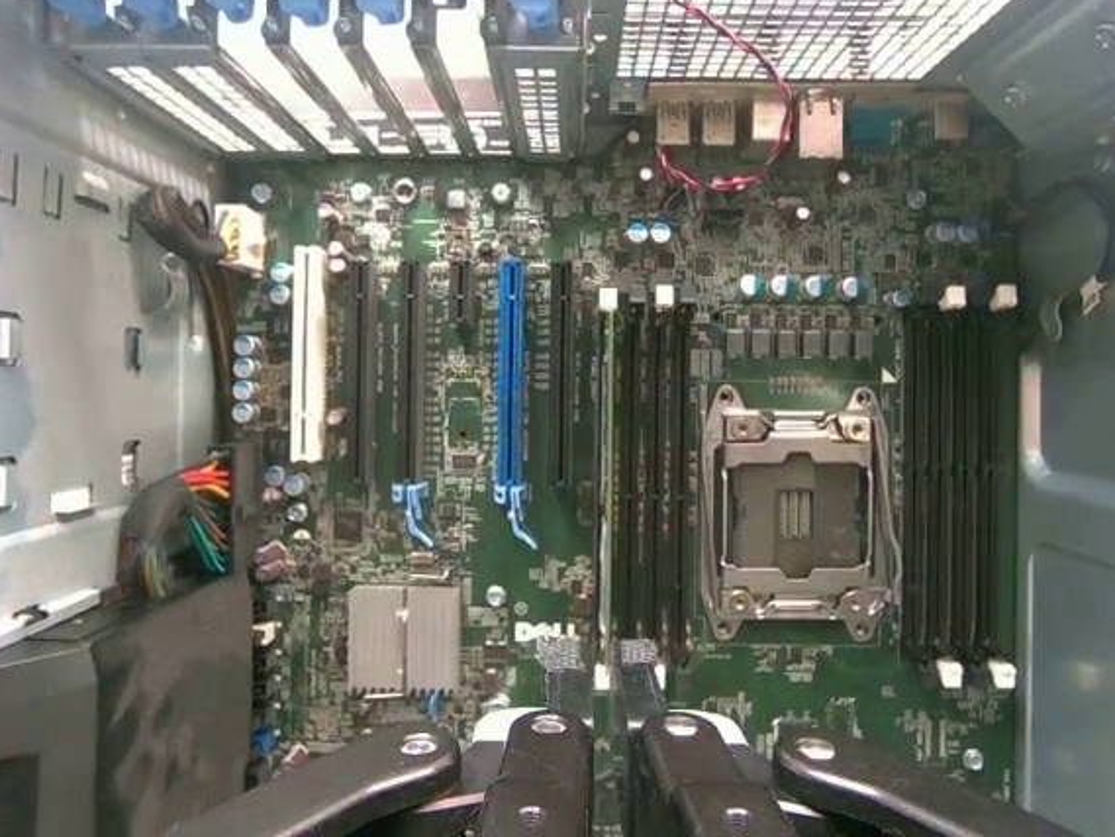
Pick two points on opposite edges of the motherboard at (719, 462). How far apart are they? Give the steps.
True size ≈ 30.8 cm
Edge pixels: (269, 462), (1012, 462)
Apparent size = 1012 - 269 = 743 px
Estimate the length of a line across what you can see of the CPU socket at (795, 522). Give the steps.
True size ≈ 8.4 cm
Edge pixels: (795, 412), (795, 618)
Apparent size = 618 - 412 = 206 px
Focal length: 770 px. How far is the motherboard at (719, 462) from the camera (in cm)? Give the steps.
Depth = focal length × true size / apparent size = 770 × 30.8 / 743 = 31.9 cm
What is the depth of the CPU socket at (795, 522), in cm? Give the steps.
Depth = focal length × true size / apparent size = 770 × 8.4 / 206 = 31.4 cm
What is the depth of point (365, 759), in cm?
10.1
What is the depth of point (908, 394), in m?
0.32
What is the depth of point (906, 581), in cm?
31.4
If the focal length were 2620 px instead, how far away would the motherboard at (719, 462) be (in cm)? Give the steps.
Depth = focal length × true size / apparent size = 2620 × 30.8 / 743 = 108.6 cm
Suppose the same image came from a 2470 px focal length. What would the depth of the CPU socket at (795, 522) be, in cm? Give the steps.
Depth = focal length × true size / apparent size = 2470 × 8.4 / 206 = 100.7 cm
